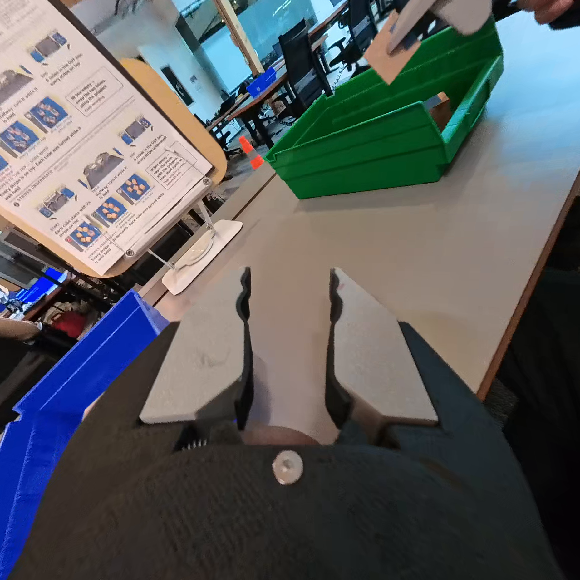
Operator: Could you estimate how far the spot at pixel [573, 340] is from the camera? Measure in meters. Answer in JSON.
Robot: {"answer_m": 0.292}
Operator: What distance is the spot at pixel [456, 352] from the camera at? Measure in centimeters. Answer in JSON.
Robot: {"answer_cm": 19.0}
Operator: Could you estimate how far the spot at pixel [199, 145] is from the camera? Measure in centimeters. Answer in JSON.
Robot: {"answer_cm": 48.4}
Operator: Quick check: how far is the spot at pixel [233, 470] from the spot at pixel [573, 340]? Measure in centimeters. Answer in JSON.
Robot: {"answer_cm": 41.9}
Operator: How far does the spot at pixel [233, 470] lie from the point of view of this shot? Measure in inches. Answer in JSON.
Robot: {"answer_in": 1.9}
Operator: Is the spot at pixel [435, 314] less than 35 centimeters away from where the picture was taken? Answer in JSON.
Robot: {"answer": true}
